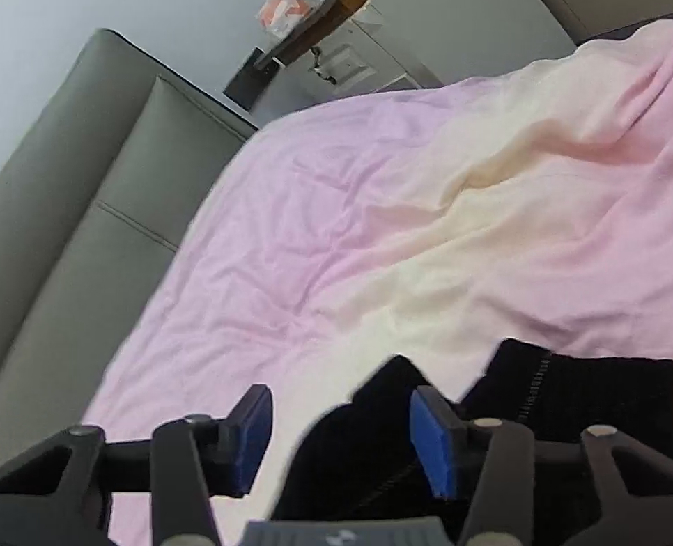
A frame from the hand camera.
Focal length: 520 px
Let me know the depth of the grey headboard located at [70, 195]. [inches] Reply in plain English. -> In this image, the depth of the grey headboard located at [70, 195] is roughly 35 inches.
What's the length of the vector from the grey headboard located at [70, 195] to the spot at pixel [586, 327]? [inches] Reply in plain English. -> The distance of the grey headboard located at [70, 195] from the spot at pixel [586, 327] is about 36 inches.
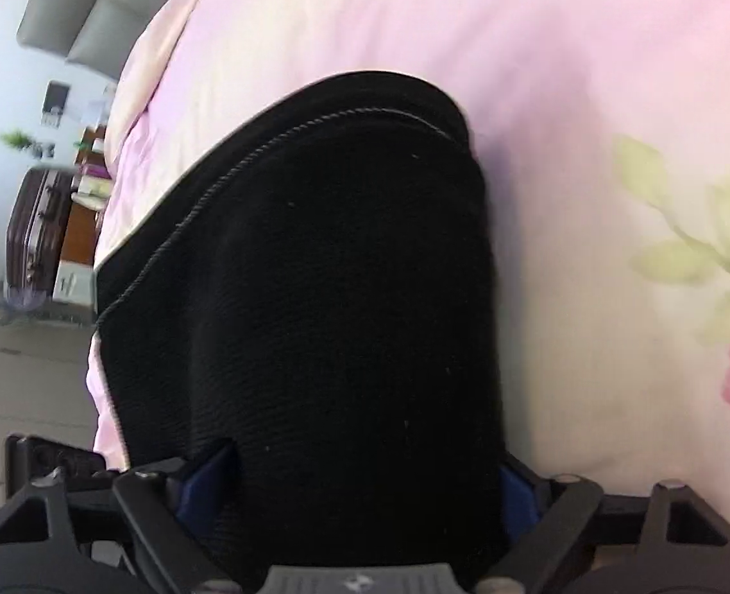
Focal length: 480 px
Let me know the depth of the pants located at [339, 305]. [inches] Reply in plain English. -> In this image, the depth of the pants located at [339, 305] is roughly 5 inches.
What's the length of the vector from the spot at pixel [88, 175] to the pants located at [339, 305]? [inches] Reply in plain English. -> The distance of the spot at pixel [88, 175] from the pants located at [339, 305] is about 70 inches.
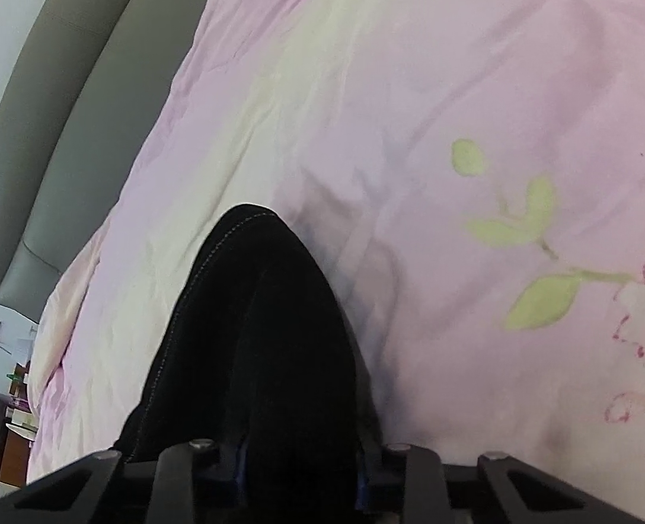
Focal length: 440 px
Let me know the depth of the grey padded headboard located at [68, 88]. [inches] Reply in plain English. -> In this image, the depth of the grey padded headboard located at [68, 88] is roughly 36 inches.
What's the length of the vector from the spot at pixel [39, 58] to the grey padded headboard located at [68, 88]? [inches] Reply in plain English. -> The distance of the spot at pixel [39, 58] from the grey padded headboard located at [68, 88] is about 5 inches.
